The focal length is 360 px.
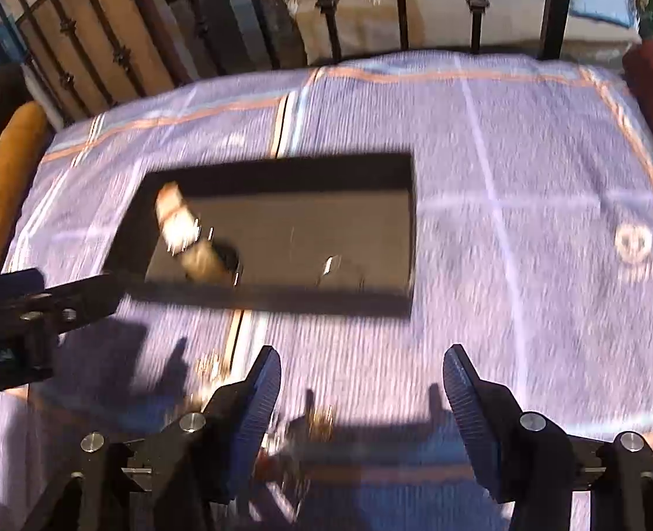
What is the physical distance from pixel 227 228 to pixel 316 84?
160mm

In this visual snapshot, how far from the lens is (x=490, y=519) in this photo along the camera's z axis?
0.128m

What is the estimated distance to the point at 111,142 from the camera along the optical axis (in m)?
0.362

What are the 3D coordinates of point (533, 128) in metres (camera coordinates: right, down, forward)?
(0.168, -0.113, 0.244)

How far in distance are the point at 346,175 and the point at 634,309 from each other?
0.208 m

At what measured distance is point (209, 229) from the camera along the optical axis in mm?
262

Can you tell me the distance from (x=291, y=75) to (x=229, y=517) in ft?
1.342

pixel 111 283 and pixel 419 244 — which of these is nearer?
pixel 111 283

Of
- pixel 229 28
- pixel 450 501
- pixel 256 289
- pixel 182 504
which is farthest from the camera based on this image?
pixel 229 28

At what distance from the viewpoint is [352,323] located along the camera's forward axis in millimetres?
205

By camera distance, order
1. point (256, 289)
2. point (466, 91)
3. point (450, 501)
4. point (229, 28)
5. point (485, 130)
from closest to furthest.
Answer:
point (450, 501) → point (256, 289) → point (485, 130) → point (466, 91) → point (229, 28)

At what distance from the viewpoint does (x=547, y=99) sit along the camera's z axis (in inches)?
10.06

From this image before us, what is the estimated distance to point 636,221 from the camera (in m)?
0.179

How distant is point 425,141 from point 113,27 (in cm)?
69.7

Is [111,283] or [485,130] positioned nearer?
[111,283]

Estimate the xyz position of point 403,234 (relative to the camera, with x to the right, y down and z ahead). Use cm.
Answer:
(5.0, -2.0, 22.8)

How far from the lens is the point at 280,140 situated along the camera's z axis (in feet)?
0.969

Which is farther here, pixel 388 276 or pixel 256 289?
pixel 388 276

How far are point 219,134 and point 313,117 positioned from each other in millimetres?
93

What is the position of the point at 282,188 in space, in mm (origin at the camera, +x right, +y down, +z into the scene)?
(-32, -55, 255)

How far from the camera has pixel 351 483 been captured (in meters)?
0.157

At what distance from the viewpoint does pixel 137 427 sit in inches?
7.52

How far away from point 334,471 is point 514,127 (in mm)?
278
